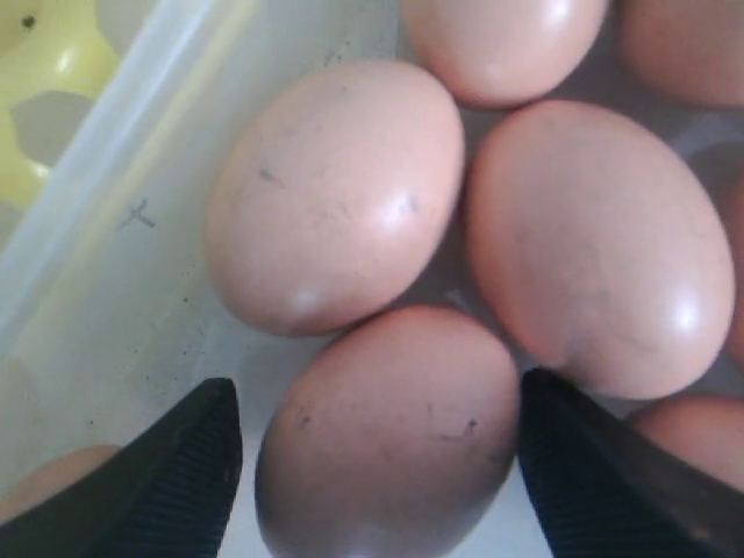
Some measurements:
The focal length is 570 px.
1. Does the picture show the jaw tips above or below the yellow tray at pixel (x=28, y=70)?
below
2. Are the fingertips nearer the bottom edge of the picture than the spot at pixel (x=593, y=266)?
yes
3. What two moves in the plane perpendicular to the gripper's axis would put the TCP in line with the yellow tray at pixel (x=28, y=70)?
2.5in left, then 2.7in up
